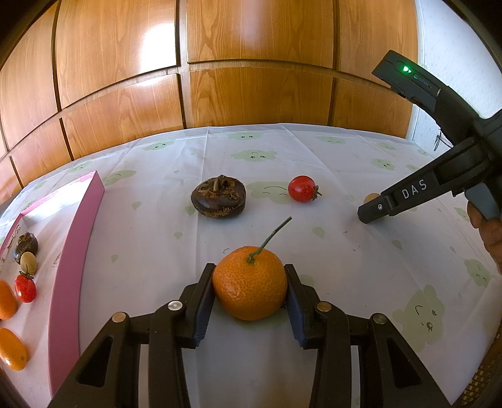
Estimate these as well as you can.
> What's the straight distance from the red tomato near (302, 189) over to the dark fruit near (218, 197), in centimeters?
8.0cm.
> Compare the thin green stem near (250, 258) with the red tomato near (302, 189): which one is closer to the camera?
The thin green stem.
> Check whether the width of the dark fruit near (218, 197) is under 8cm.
Yes.
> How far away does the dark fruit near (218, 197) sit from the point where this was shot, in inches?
6.2in.
